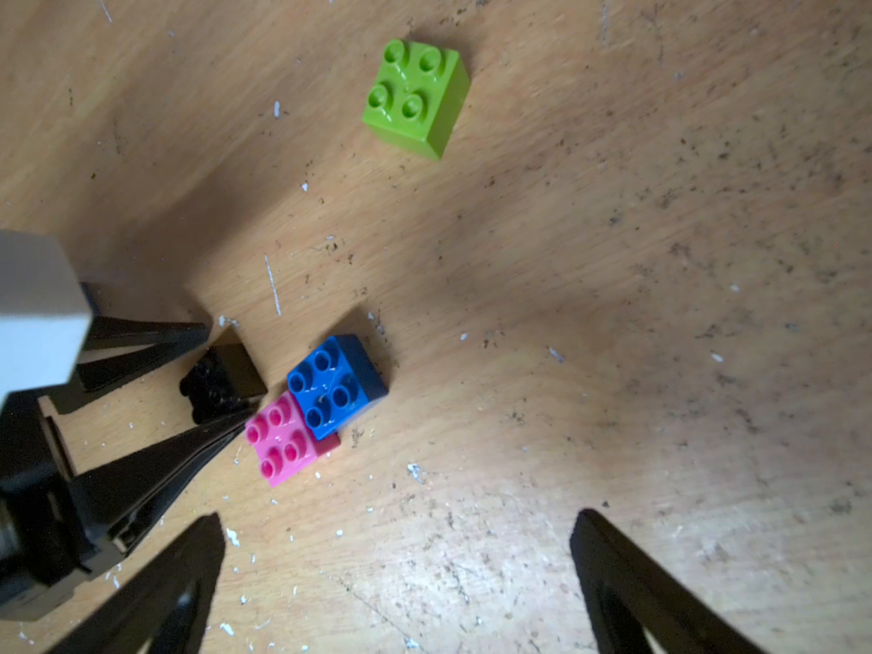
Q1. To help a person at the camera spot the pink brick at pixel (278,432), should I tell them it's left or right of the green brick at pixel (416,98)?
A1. left

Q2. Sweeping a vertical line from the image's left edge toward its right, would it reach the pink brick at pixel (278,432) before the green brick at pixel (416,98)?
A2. yes

